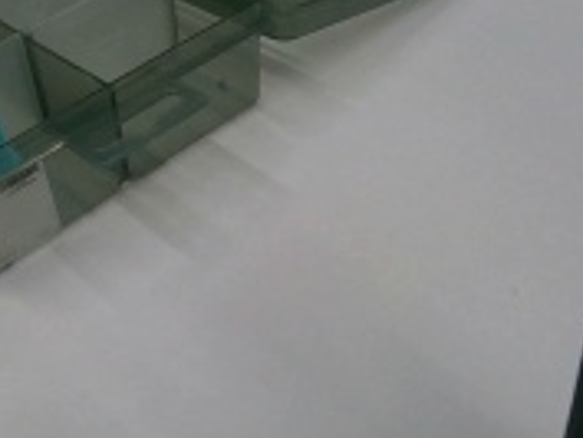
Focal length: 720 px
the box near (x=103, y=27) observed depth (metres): 0.254
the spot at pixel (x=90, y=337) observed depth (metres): 0.192
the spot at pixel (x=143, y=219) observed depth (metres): 0.226
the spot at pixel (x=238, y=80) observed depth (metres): 0.252
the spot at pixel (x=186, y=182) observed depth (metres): 0.238
